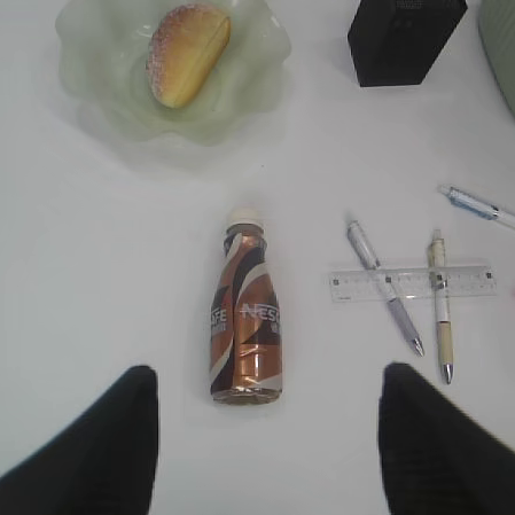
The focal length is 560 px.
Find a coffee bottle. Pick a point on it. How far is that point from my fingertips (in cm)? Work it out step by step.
Where the fingertips would meet: pixel (269, 405), depth ≈ 12.0 cm
Coffee bottle: pixel (248, 327), depth ≈ 43.3 cm
Forward = object depth - fingertip depth = 43.3 - 12.0 = 31.3 cm
Right of the fingertips ≈ -1.0 cm
Down from the fingertips ≈ 2.3 cm
Total distance = √(forward² + right² + down²) = √(31.3² + (-1.0)² + 2.3²) = 31.4 cm
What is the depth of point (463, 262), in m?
0.547
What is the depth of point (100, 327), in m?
0.472
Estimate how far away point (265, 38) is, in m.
0.564
